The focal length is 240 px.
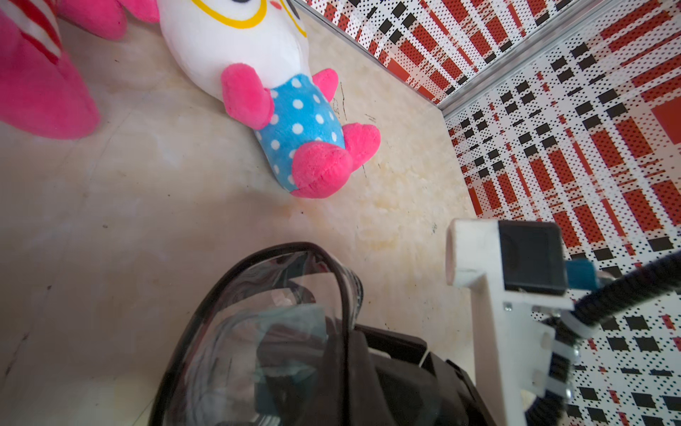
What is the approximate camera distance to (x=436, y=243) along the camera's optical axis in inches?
15.18

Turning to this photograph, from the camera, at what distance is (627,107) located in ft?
1.419

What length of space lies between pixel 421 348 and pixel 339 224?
0.142 meters

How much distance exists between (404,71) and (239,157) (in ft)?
1.624

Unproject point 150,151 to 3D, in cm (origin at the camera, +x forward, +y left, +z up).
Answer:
(16.7, 13.5, 3.9)

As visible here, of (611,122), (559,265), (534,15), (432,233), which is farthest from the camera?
(534,15)

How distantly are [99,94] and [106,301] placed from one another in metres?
0.127

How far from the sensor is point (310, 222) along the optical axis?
237mm

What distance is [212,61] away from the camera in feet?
0.526

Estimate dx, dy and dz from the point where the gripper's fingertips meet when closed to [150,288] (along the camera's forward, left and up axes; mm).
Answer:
(48, 117, 7)

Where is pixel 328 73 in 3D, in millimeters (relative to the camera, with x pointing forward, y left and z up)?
(233, 15, 125)

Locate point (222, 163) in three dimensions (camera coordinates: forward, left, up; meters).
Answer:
(0.198, 0.100, 0.036)

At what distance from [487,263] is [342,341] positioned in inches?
2.95

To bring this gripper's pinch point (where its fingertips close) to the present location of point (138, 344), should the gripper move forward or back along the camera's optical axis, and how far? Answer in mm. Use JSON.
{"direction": "forward", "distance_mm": 38}

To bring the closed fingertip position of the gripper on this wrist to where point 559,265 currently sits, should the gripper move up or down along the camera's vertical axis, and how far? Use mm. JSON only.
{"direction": "up", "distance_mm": 29}

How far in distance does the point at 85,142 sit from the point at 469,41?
2.127ft

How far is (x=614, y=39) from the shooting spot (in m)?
0.452

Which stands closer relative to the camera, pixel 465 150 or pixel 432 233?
pixel 432 233

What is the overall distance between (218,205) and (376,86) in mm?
352

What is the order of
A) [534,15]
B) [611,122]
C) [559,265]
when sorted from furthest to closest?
[534,15] > [611,122] > [559,265]

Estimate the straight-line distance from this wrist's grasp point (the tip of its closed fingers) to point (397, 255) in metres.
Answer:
0.224

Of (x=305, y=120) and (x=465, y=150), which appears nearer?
(x=305, y=120)

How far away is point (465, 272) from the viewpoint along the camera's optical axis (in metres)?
0.117

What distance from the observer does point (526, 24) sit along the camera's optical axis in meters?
0.502

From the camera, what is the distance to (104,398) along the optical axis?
0.119 meters

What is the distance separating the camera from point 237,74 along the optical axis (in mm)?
149

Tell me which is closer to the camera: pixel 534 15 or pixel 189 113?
pixel 189 113
